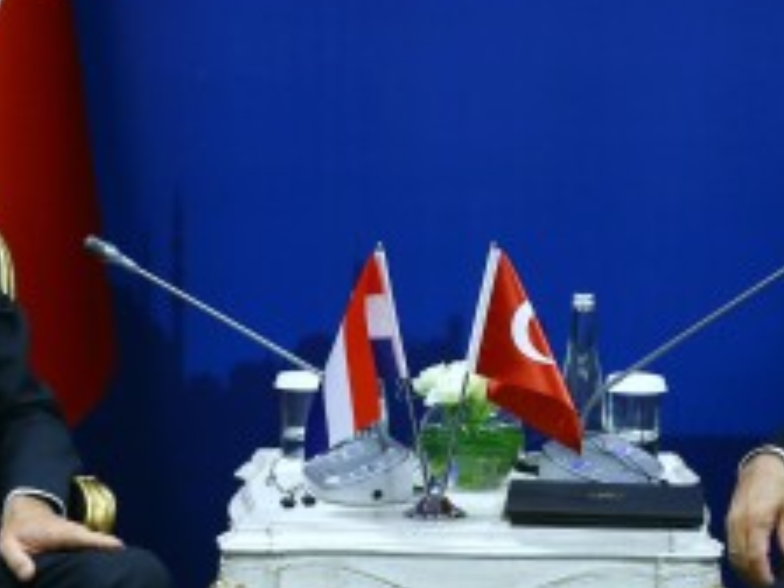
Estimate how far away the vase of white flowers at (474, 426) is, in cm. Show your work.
Edges: (463, 360), (463, 493)
Real size: about 20.5 cm
Size in the image = 493 - 360 = 133 px
Focal length: about 2170 px
Depth = focal length * real size / size in the image = 2170 * 20.5 / 133 = 334.5 cm
